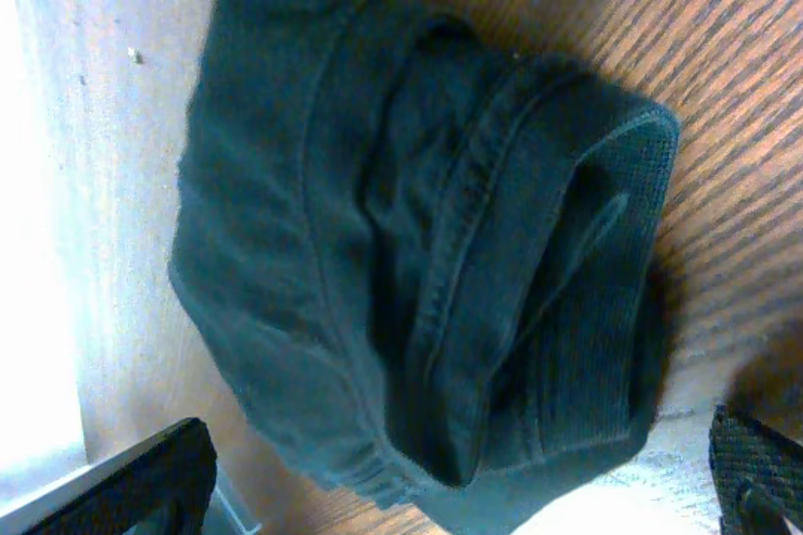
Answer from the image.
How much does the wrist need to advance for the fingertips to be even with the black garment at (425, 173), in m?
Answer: 0.02
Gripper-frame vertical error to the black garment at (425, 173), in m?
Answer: 0.05 up
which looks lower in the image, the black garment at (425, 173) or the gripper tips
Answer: the gripper tips
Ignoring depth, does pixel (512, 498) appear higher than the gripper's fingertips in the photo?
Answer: no
